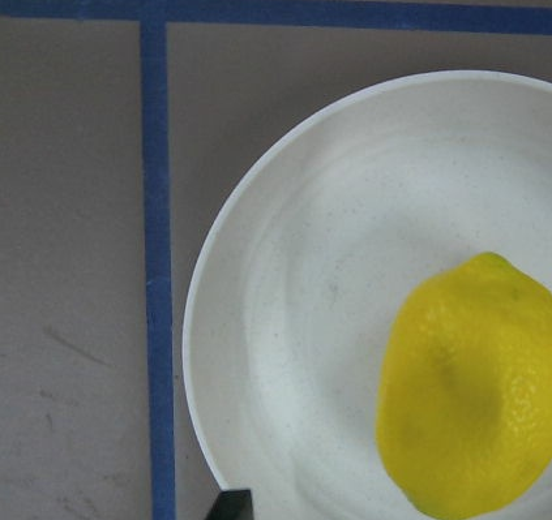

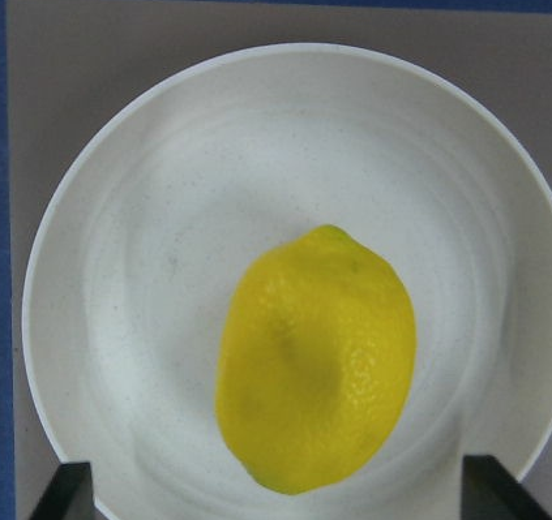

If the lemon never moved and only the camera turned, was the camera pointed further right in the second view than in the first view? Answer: Yes
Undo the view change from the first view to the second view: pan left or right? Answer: Left
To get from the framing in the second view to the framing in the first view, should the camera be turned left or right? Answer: Left
